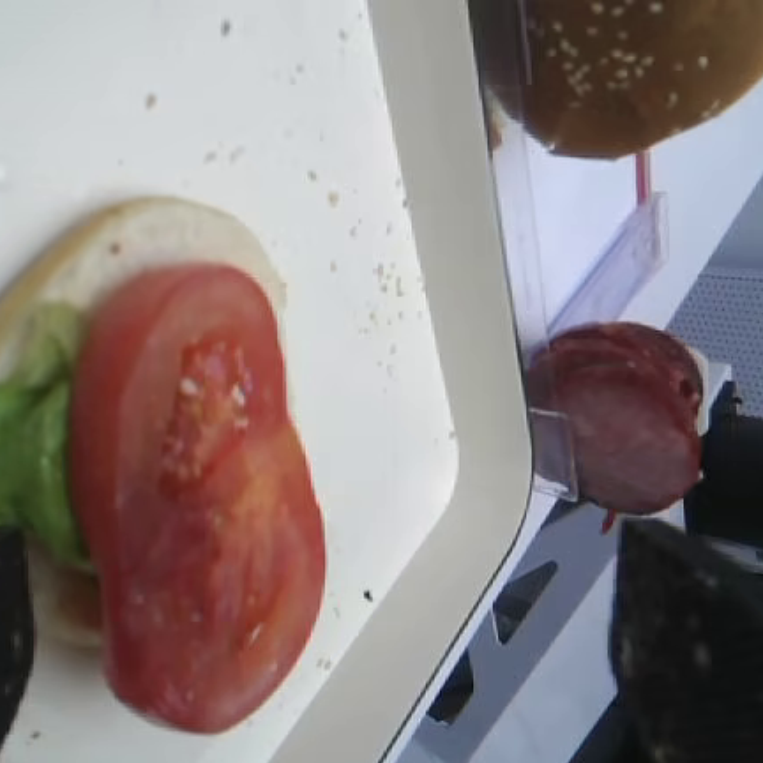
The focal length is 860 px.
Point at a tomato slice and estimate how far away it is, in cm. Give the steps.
Pixel: (196, 507)
Edges: (149, 272), (238, 719)
Apparent size = √((238 - 149)² + (719 - 272)²) = 456 px
Actual size ≈ 8.8 cm
Distance from the camera = focal length × actual size / apparent size = 860 × 8.8 / 456 = 16.6 cm
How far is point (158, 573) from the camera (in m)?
0.15
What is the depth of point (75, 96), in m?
0.16
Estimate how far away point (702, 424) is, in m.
0.32
